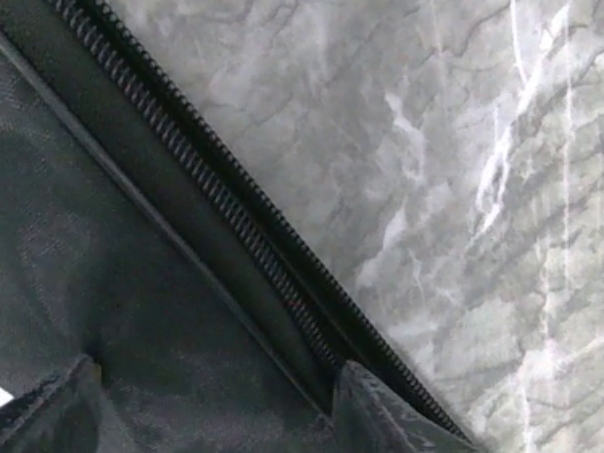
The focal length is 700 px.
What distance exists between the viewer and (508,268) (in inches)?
6.16

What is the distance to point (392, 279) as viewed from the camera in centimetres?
15.2

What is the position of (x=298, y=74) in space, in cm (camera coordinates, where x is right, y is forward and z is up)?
(-0.1, 13.4, 2.8)

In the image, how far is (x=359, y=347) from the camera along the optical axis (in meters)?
0.154

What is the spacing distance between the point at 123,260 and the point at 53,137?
2.7 centimetres

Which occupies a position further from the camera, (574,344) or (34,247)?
(574,344)

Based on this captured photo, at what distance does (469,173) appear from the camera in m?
0.147

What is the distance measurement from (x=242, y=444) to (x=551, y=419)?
0.253ft

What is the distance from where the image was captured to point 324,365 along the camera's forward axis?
0.153m

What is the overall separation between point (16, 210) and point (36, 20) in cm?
3.6

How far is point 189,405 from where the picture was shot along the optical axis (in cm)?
15.2

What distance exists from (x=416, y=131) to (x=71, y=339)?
83 mm

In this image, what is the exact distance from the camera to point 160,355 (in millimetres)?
147

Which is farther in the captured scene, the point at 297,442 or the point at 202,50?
the point at 297,442

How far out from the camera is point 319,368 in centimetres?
15.3

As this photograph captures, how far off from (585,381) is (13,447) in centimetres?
13.6

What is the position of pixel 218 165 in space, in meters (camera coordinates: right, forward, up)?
(-0.016, 0.135, 0.012)

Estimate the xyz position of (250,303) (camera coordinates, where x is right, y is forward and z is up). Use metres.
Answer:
(-0.011, 0.145, -0.016)

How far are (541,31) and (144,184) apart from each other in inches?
3.19

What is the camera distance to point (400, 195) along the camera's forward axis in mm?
146

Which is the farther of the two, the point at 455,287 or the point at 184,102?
the point at 455,287
